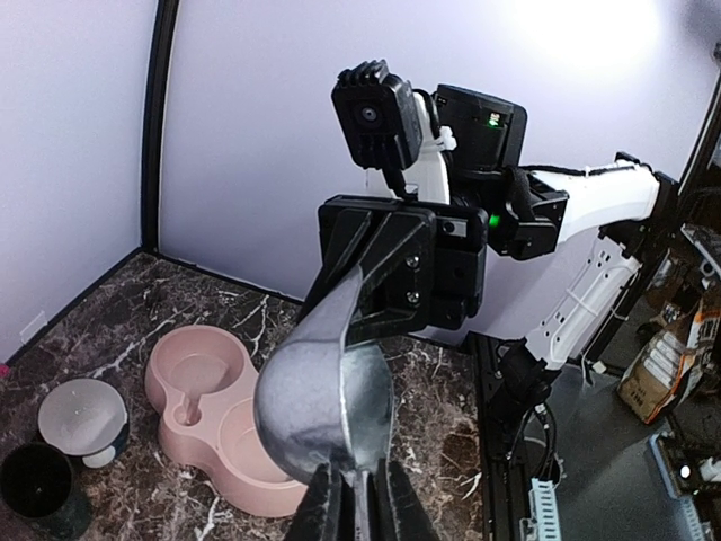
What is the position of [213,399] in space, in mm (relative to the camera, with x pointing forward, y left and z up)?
(438, 170, -157)

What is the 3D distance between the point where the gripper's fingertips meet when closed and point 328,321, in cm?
4.9

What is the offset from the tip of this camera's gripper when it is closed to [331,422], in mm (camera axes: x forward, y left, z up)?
(1, 7, 16)

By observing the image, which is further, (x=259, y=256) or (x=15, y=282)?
(x=259, y=256)

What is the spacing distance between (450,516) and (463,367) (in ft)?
0.992

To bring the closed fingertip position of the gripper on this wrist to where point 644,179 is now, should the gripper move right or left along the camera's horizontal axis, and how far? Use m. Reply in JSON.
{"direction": "right", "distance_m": 0.328}

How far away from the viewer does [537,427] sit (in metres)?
0.575

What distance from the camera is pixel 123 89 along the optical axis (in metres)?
0.550

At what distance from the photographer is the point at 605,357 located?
802 millimetres

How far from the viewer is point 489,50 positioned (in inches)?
20.36

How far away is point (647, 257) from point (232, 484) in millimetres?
560

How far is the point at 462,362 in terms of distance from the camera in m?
0.689

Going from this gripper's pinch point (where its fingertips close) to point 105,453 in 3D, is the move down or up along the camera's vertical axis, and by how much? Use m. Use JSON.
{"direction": "down", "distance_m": 0.141}

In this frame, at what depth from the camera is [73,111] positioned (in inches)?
17.87

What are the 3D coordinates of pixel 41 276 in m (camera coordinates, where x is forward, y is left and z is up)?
(0.484, 0.500, -0.007)

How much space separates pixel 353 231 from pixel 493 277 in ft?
1.940

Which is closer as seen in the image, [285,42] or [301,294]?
[285,42]

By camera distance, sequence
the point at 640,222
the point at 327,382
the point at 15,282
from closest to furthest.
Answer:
the point at 327,382, the point at 640,222, the point at 15,282

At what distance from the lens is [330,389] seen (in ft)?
0.322

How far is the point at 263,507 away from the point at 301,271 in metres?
0.492

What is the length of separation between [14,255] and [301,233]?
0.515 meters

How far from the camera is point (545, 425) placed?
55.6 cm

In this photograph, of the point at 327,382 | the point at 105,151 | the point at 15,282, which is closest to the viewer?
the point at 327,382

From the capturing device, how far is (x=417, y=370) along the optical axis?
64.6 cm

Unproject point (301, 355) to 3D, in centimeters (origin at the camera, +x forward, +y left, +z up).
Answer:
(10.9, 1.4, -2.4)

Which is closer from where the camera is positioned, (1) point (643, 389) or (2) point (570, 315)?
(2) point (570, 315)

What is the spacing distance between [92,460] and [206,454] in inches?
5.23
